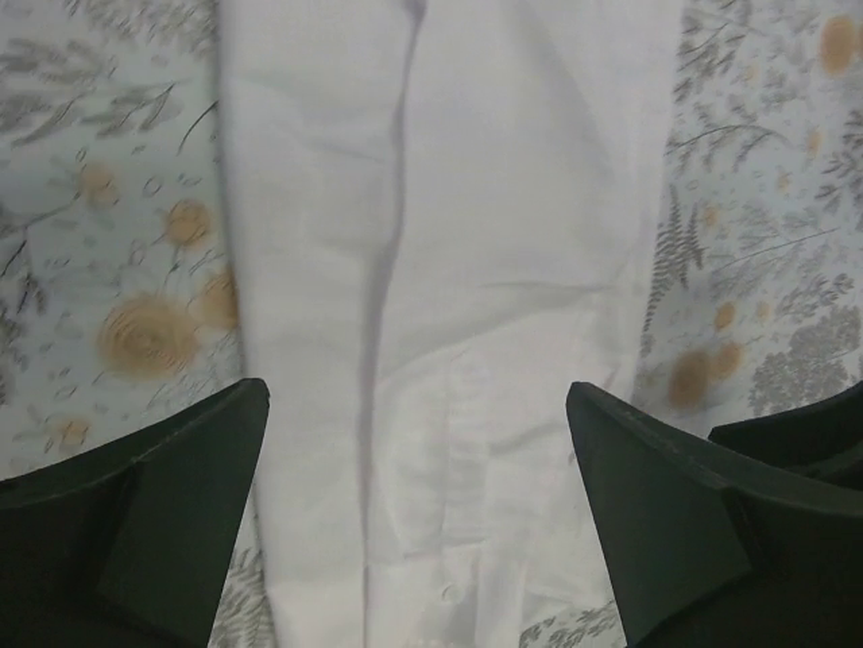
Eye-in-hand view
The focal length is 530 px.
Query: Find the left/right offset of the white fabric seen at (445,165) relative to the tips of the gripper. Use centimeters. Tell me briefly.
Result: Around 1.3 cm right.
Query: tcp to the white fabric along the approach axis, how far
Use centimeters. Answer in a sentence.
Result: The white fabric is 15.9 cm ahead.
